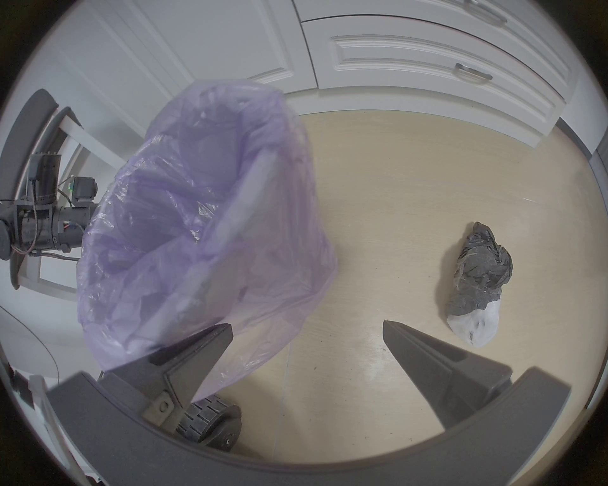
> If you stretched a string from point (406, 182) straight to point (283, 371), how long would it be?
about 42.6 cm
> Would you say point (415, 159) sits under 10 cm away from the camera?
nope
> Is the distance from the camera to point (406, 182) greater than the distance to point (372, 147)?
nope
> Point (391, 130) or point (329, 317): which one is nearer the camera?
point (329, 317)
